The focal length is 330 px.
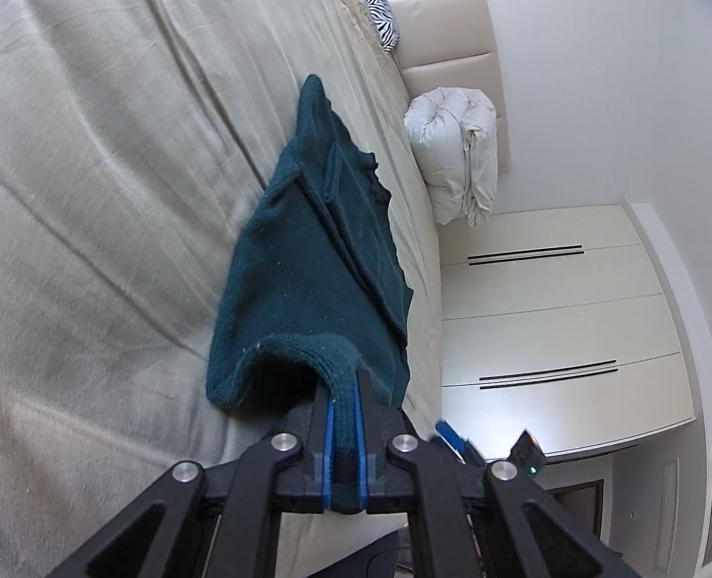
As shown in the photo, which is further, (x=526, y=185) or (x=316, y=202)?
(x=526, y=185)

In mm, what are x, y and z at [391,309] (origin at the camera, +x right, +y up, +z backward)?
(55, -31, -492)

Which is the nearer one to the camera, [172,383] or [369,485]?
[369,485]

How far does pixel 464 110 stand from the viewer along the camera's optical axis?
1332 millimetres

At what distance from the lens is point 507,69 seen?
164.0 centimetres

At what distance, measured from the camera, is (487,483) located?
0.06m

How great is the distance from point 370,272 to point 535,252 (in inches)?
93.39

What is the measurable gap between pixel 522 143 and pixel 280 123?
2464 mm

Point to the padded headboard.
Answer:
(443, 21)

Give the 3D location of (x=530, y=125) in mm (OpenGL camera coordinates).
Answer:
(1316, 1226, -1929)

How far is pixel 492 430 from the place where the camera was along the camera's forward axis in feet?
5.60

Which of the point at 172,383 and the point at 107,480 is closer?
the point at 107,480

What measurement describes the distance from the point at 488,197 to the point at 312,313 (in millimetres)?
1477

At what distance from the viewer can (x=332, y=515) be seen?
27.8 centimetres

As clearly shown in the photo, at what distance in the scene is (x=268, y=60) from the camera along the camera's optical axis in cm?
23.5

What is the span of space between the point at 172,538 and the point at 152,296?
113 millimetres

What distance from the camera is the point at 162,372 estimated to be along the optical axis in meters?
0.13

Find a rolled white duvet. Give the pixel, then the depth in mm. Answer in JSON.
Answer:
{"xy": [453, 158], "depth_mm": 1342}

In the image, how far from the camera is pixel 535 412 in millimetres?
1661
